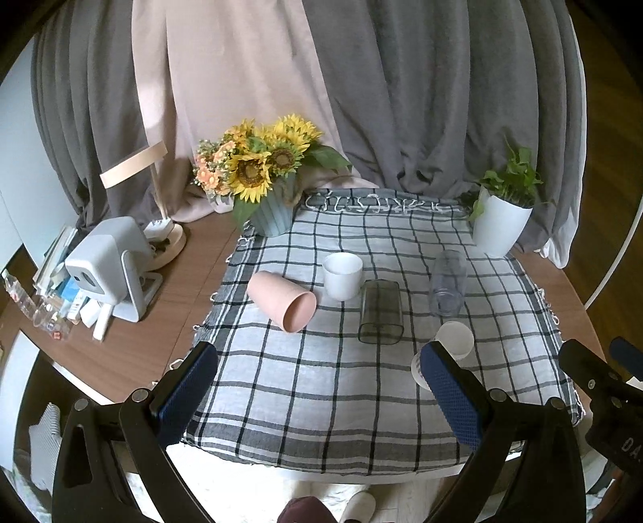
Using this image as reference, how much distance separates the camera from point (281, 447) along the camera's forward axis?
26.3 cm

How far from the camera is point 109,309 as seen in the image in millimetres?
420

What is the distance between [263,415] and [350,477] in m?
0.148

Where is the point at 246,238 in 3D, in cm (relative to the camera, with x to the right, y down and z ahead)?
(-18.0, -8.7, 59.1)

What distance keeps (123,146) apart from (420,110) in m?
0.871

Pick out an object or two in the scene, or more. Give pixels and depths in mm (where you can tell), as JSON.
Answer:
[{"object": "white paper cup", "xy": [452, 342], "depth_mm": 262}, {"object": "pink cup", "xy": [281, 300], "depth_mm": 361}, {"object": "clear glass", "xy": [448, 284]}, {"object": "smoky square glass", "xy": [381, 312]}, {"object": "checked cloth", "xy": [322, 402], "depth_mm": 309}]

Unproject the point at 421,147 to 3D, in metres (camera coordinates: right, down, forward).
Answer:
(0.261, -0.317, 0.528)

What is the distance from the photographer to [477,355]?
332 mm

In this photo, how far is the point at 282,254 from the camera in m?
0.537

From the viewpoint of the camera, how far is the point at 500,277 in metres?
0.448

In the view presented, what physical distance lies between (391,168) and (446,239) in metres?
0.227

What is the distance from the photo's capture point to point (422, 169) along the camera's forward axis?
568mm

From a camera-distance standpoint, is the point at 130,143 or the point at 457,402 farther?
the point at 130,143

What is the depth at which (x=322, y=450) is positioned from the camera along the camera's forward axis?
259mm

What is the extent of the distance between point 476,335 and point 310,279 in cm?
33.1

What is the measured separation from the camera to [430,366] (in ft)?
0.307

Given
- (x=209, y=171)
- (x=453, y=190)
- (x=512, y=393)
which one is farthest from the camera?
(x=453, y=190)

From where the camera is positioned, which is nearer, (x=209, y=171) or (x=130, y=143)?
(x=209, y=171)
